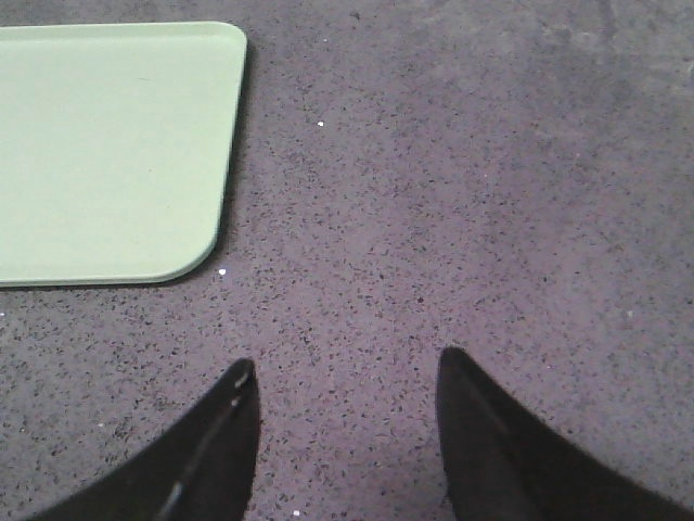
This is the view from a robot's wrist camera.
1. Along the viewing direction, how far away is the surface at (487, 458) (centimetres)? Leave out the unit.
7.9
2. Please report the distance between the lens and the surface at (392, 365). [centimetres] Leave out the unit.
28.0
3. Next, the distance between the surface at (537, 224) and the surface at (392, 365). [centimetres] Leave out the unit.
13.4
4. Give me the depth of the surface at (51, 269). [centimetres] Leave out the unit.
31.8
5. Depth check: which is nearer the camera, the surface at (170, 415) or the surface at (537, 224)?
surface at (170, 415)
